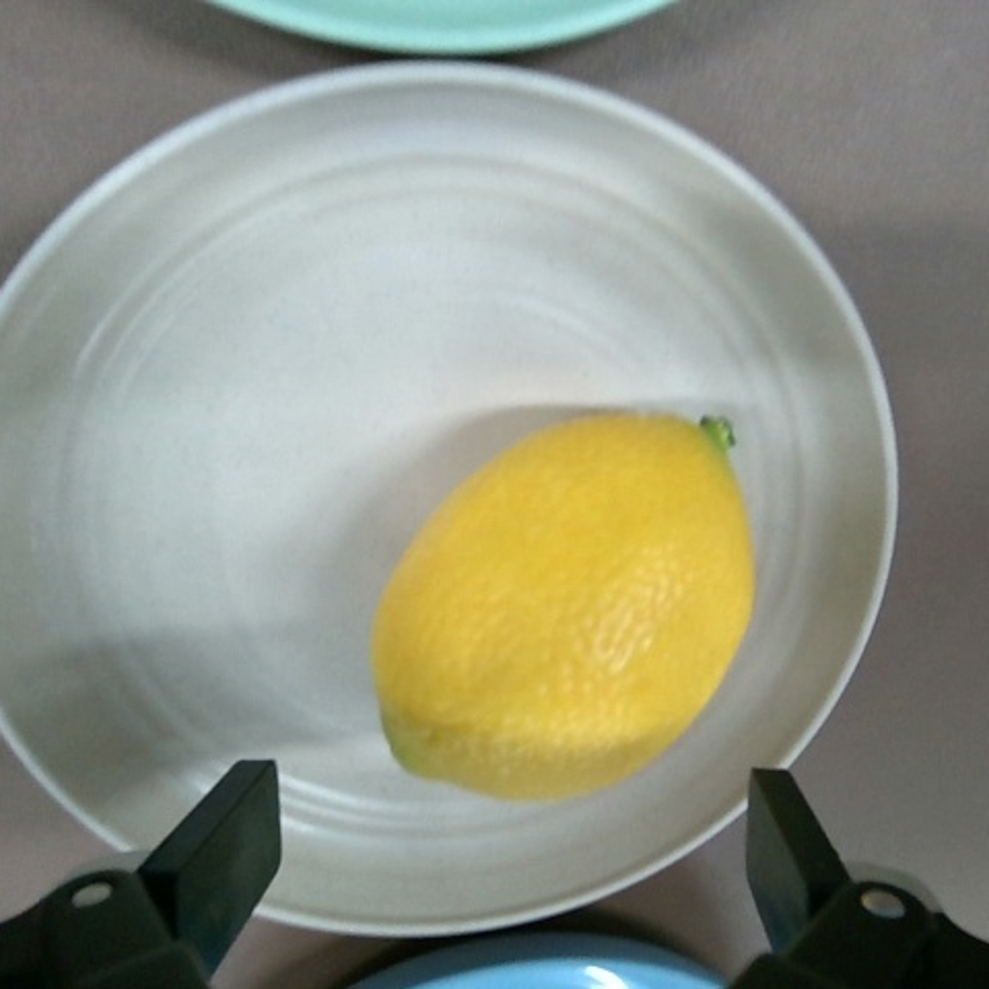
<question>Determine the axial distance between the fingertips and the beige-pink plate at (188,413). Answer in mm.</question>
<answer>7</answer>
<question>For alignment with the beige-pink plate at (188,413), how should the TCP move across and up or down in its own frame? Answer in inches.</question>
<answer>2.7 to the left and 3.2 up</answer>
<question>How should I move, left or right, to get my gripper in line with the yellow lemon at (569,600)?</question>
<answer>right</answer>
